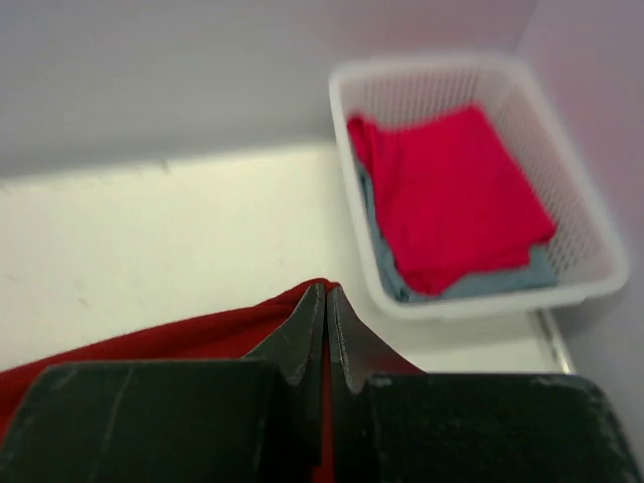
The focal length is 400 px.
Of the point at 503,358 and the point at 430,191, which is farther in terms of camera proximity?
the point at 430,191

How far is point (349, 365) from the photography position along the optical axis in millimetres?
79

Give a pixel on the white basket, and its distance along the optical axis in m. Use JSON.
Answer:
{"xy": [422, 93], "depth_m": 0.563}

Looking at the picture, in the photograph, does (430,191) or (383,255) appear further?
(430,191)

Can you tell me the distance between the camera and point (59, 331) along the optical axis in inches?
19.62

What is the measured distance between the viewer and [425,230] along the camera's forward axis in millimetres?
520

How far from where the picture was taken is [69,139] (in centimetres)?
54.8

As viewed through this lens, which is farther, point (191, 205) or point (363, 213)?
point (191, 205)

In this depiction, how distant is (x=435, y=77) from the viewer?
0.546 metres

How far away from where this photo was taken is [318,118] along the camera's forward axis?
1.914ft

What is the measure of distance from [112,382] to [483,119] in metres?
0.648

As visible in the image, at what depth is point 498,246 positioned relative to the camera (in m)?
0.502

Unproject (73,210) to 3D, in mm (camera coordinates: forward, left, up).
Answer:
(602, 394, 57)

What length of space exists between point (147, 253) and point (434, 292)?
39.5 cm

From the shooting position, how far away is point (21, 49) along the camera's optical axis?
44.2 cm

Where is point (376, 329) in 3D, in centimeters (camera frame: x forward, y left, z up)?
(49.4, -5.8, -10.2)

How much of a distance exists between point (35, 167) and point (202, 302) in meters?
0.338

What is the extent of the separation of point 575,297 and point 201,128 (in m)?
0.517
